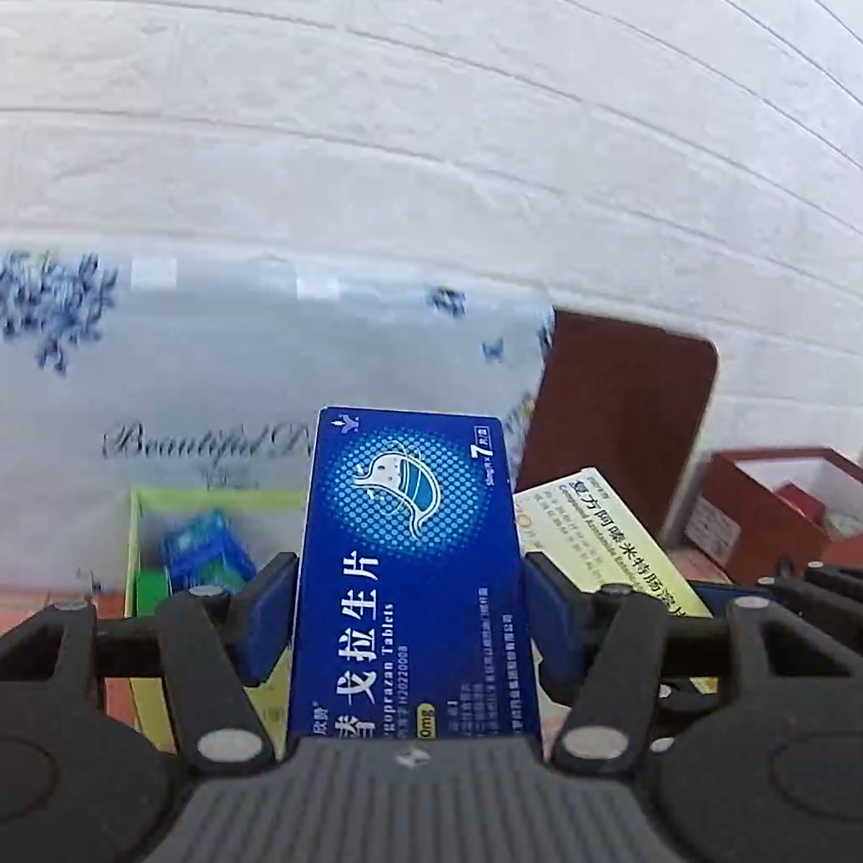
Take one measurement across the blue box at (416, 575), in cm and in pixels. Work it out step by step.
Actual size ≈ 5.0 cm
Opposite edges: (300, 570), (521, 581)
Size in pixels = √((521 - 300)² + (581 - 570)²) = 221 px
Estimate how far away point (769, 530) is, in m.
0.55
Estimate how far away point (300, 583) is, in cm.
13.2
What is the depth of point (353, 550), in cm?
13.9
